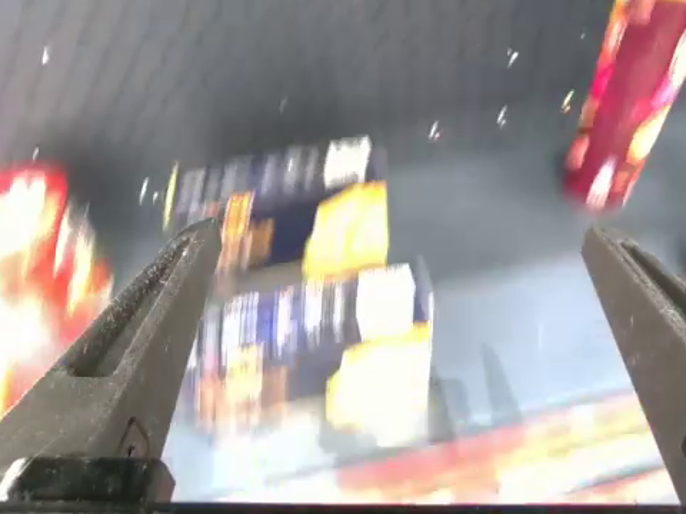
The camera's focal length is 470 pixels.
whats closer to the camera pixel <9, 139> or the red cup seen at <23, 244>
The red cup seen at <23, 244>
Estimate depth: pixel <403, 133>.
46.1 centimetres
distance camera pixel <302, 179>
33.5 centimetres
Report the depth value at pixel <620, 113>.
35.2 centimetres
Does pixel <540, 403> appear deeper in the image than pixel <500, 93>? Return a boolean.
False
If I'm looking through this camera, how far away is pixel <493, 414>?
31.2 centimetres
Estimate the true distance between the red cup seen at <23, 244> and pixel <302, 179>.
19.3 centimetres
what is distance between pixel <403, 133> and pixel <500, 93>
10.3 centimetres
